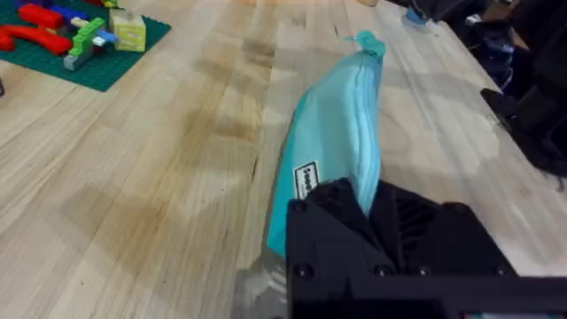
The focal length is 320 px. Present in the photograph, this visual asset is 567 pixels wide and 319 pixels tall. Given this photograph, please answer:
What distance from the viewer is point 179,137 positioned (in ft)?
0.925

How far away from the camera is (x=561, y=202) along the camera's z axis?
1.317ft

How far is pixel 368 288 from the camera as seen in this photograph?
0.091 m

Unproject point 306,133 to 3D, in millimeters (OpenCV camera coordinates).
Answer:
(20, -24, 261)

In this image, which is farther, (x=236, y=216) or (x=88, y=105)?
(x=88, y=105)

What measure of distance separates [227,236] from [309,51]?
348 millimetres

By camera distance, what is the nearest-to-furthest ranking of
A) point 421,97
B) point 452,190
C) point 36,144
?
point 36,144, point 452,190, point 421,97

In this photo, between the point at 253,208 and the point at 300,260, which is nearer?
the point at 300,260

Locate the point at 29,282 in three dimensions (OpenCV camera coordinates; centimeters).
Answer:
(-13.6, 6.4, 17.4)

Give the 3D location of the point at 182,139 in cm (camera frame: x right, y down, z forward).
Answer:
(-8.6, -2.0, 28.1)

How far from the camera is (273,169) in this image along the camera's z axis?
0.949ft

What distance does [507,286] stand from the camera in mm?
87

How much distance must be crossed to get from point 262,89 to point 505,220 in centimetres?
30.0

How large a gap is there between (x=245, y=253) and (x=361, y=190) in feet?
0.303

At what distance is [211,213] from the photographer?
0.781ft

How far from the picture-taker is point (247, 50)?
43.2 centimetres

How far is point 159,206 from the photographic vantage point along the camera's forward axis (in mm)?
229

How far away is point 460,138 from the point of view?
43.8 cm

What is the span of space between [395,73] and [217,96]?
0.326 m

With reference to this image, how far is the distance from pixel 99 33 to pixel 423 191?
14.07 inches

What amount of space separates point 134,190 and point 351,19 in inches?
22.82

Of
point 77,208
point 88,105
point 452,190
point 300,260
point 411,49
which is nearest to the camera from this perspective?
point 300,260

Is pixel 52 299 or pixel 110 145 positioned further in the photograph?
pixel 110 145
